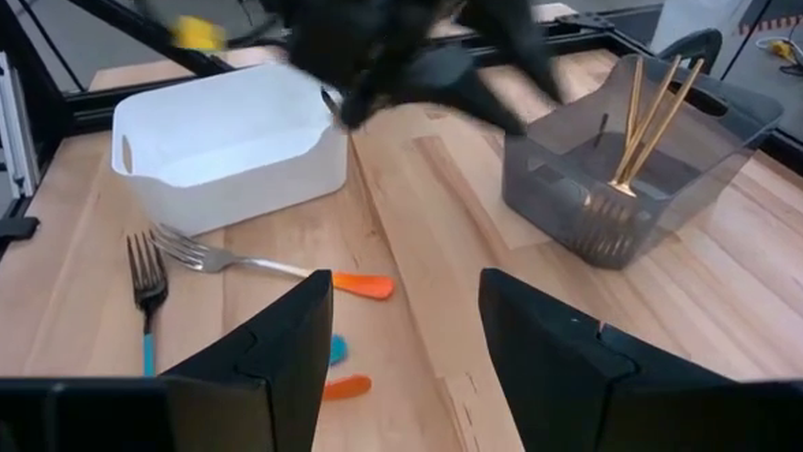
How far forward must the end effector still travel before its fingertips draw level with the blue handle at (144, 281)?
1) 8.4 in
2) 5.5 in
1
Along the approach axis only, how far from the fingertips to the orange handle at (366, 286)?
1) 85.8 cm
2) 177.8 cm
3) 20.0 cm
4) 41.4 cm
3
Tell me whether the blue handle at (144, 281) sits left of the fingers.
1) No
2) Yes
2
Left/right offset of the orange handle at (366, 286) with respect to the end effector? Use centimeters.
1.4 cm left
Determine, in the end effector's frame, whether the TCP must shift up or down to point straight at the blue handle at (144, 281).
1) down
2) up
1
